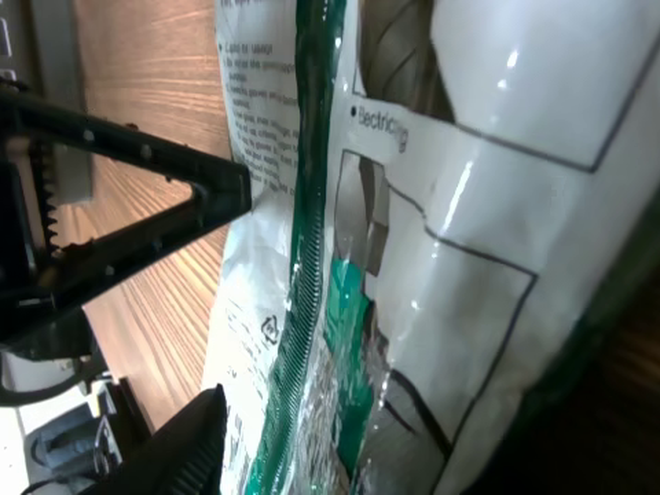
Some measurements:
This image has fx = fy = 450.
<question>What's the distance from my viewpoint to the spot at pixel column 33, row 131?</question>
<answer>10.2 cm or so.</answer>
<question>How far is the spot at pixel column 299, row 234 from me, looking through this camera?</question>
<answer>Maybe 11.7 cm.</answer>
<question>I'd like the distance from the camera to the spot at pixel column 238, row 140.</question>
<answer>It's about 13.8 cm away.</answer>
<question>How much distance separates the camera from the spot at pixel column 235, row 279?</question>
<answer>Looks like 15.4 cm.</answer>
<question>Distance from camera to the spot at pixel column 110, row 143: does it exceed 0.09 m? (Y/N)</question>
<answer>Y</answer>
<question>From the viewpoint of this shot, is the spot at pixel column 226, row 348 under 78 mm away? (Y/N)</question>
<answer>N</answer>
